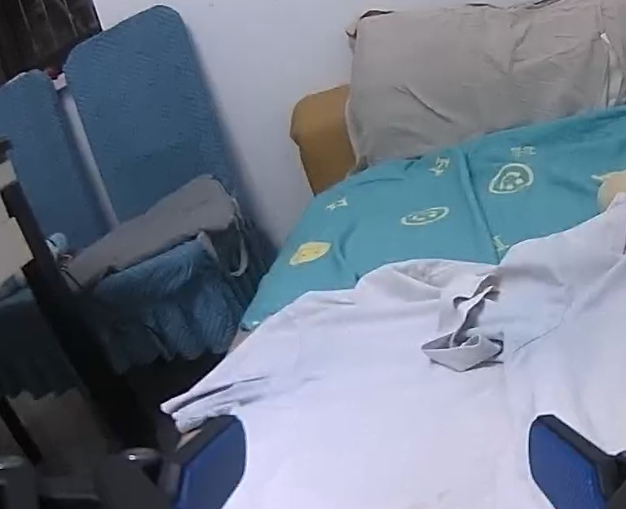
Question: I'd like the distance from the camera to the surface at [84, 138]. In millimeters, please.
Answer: 1607 mm

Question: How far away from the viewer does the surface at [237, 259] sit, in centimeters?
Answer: 127.3 cm

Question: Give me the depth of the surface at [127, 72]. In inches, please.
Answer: 57.2 in

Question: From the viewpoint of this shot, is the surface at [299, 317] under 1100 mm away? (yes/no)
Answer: yes

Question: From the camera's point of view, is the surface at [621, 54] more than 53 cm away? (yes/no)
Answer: yes

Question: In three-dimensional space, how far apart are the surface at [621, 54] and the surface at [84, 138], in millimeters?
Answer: 1363 mm

